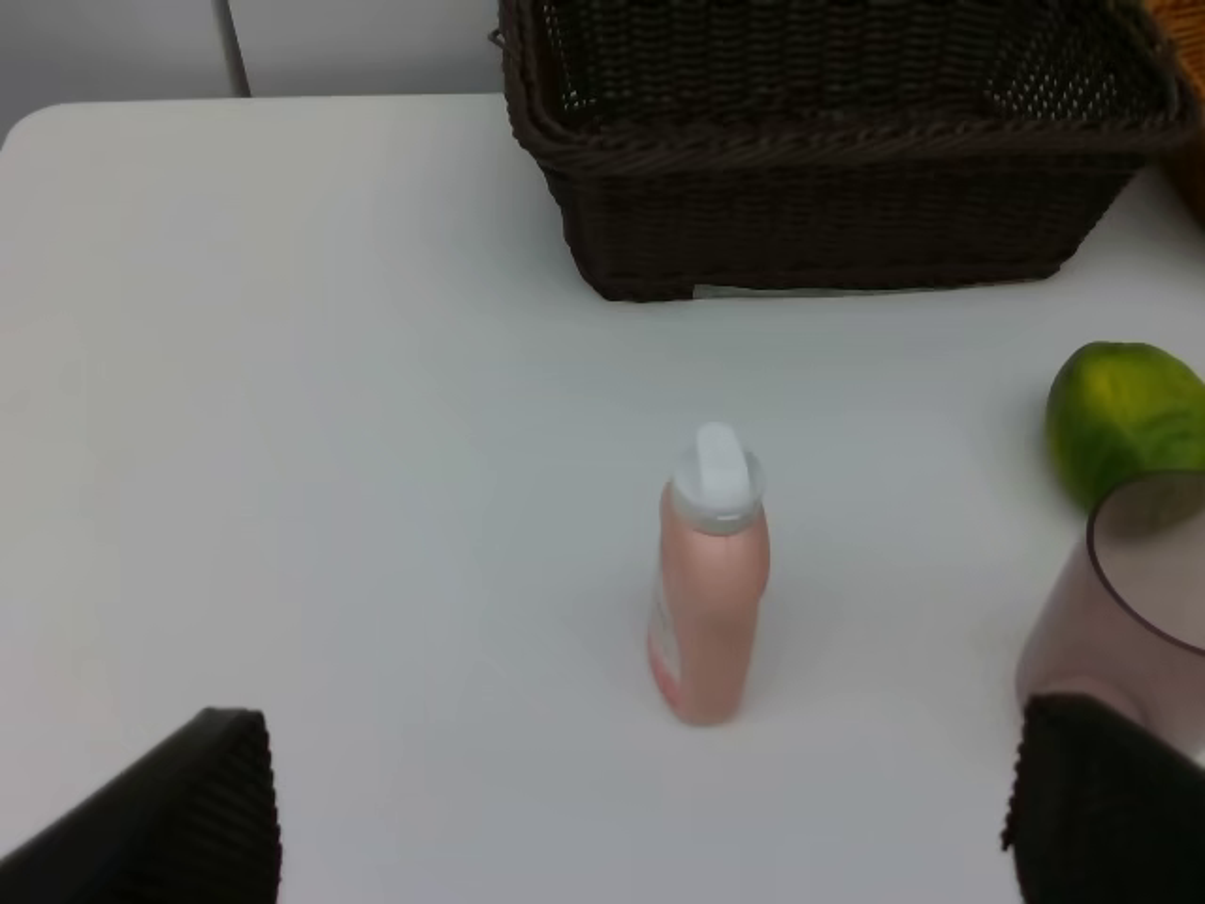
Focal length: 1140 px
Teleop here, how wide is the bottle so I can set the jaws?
About 35 millimetres.
